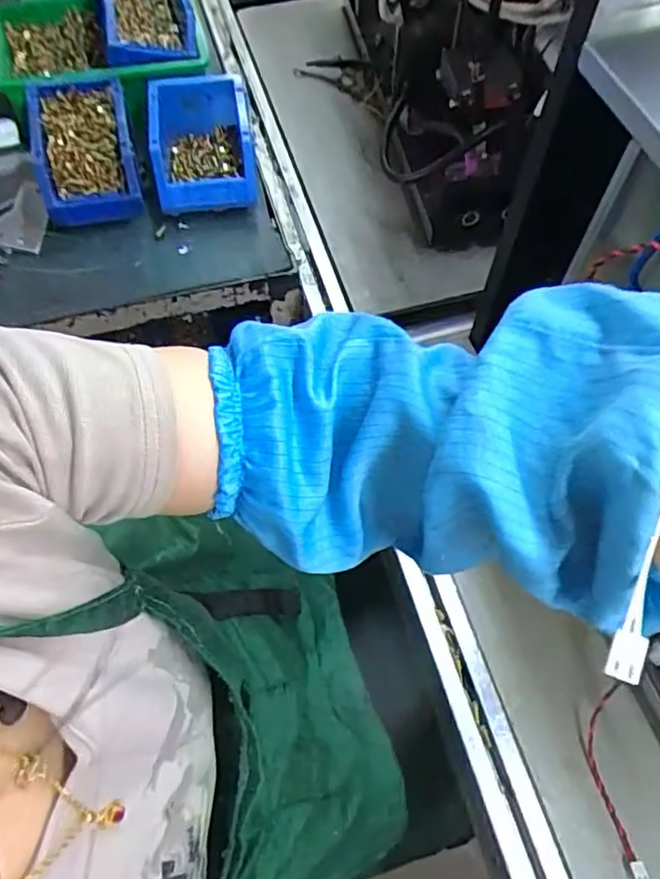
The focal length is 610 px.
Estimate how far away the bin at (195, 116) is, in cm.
69.0
